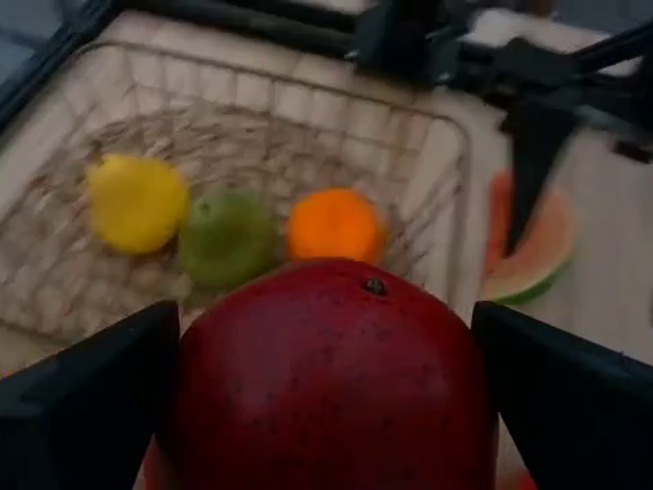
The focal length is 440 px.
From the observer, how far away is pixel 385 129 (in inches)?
19.22

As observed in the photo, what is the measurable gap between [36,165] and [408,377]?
456mm

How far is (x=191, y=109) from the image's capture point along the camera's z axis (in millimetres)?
463

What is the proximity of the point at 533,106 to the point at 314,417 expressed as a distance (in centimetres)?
20.3

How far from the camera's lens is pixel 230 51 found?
53.0cm

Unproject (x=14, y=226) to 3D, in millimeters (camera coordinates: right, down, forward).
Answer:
(-275, -16, 364)

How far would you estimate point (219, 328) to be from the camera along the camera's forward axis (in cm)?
8.8

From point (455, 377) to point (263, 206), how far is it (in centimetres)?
25.7

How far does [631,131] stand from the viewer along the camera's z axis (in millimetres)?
226

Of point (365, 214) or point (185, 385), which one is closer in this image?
point (185, 385)

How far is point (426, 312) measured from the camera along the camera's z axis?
0.092 meters

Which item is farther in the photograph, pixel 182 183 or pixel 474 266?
pixel 474 266

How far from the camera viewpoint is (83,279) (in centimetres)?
34.5

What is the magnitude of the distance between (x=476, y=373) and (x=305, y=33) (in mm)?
532

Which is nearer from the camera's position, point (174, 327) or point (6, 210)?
point (174, 327)

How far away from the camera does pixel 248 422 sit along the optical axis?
7.5 cm

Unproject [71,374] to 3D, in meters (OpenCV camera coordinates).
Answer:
(-0.039, 0.020, 0.064)

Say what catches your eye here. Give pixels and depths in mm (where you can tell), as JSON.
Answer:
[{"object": "dark red fruit", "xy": [329, 368], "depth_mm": 78}, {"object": "watermelon slice", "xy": [523, 252]}]
